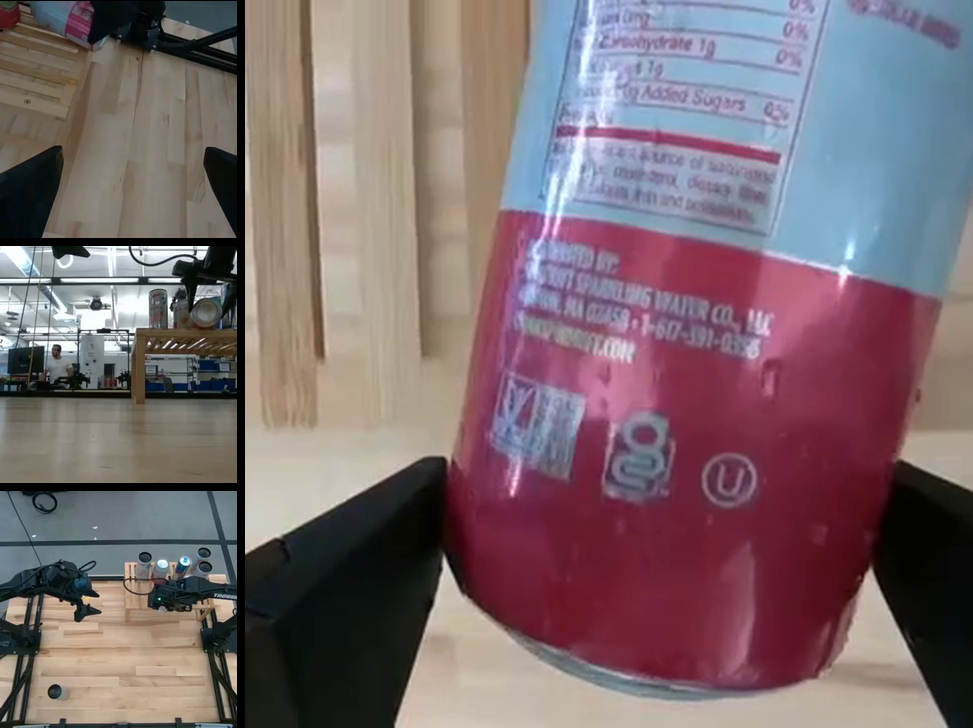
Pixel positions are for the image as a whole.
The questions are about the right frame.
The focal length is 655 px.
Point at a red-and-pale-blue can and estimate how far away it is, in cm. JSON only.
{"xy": [717, 347], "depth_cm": 7.5}
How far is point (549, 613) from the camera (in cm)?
8.0
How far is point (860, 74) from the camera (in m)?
0.07
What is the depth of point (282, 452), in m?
0.34
